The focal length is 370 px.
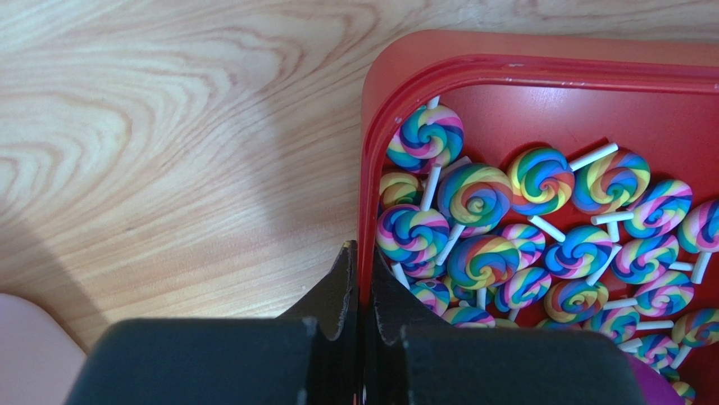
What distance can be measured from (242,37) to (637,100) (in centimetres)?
14.2

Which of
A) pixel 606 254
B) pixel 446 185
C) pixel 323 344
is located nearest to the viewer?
pixel 323 344

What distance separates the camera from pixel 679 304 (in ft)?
0.533

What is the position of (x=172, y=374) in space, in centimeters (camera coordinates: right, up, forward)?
(-1.6, -1.4, 3.0)

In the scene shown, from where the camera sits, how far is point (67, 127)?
137 mm

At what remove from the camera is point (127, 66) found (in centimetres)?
12.9

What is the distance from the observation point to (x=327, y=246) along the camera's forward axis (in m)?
0.169

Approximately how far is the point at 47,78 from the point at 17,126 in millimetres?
24

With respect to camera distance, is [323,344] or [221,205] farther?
[221,205]

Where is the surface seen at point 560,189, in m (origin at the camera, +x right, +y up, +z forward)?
(0.073, 0.006, 0.134)

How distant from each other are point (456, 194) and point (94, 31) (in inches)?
5.38

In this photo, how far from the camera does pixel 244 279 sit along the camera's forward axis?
0.571ft

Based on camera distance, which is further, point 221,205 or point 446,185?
point 221,205

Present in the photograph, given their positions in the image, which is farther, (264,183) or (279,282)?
(279,282)

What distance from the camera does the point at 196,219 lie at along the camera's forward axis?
0.158m

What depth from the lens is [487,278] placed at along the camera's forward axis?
0.147 m

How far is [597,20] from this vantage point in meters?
0.134

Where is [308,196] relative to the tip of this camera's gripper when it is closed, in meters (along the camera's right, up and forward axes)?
(-0.024, 0.023, 0.008)

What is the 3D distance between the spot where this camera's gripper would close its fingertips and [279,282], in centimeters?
5.2

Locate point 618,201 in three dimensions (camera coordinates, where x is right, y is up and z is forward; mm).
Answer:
(97, 2, 138)

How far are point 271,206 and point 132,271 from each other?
0.243ft

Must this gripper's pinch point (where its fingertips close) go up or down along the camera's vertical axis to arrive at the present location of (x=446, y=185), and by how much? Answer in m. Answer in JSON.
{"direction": "up", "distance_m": 0.026}

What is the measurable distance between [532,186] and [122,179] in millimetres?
161

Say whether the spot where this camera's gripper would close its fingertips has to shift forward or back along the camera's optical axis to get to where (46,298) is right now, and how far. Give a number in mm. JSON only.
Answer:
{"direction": "forward", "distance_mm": 21}

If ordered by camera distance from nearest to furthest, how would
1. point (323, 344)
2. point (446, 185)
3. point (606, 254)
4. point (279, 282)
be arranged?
1. point (323, 344)
2. point (446, 185)
3. point (606, 254)
4. point (279, 282)

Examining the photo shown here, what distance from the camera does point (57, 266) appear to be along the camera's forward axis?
0.163m

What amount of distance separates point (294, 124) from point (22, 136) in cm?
10.3
